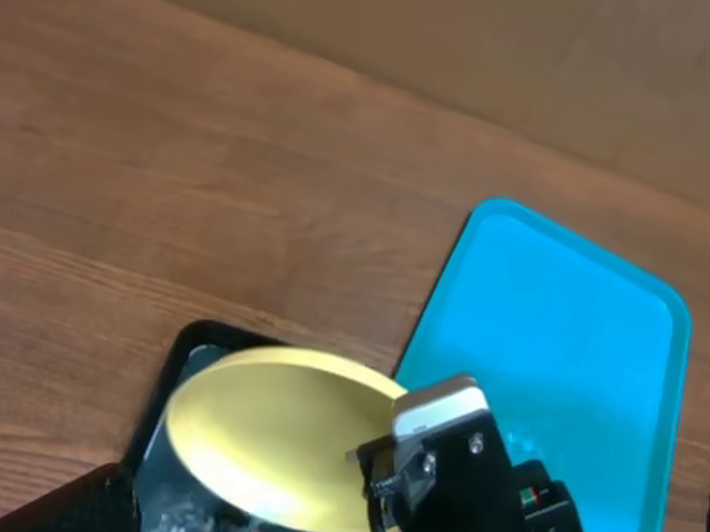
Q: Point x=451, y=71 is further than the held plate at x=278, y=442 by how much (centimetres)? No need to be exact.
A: 36
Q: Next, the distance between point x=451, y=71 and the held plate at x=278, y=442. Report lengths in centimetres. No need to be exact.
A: 54
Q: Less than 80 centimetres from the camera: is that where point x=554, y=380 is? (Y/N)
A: Y.
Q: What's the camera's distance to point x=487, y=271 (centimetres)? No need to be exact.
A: 67
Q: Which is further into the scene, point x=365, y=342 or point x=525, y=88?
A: point x=525, y=88
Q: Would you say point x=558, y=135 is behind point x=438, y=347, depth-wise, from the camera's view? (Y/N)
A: Y.
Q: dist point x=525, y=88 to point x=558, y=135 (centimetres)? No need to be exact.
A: 9
